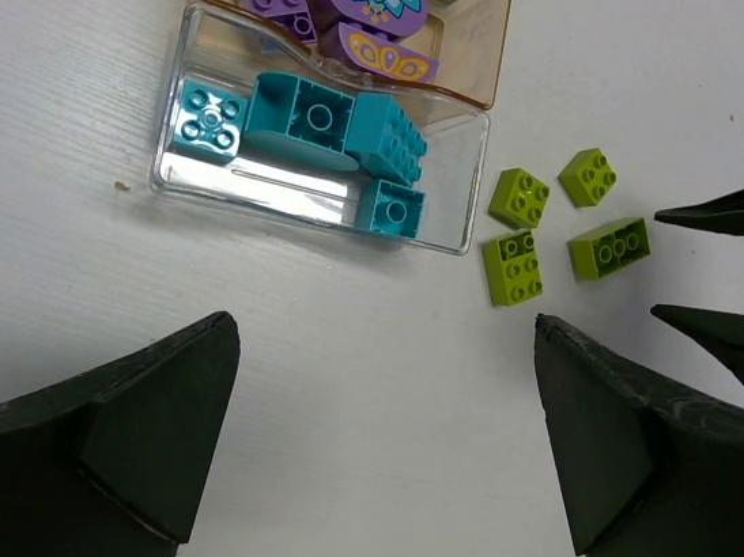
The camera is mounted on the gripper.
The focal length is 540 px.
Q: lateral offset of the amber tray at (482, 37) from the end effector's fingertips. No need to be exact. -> right: 50 mm
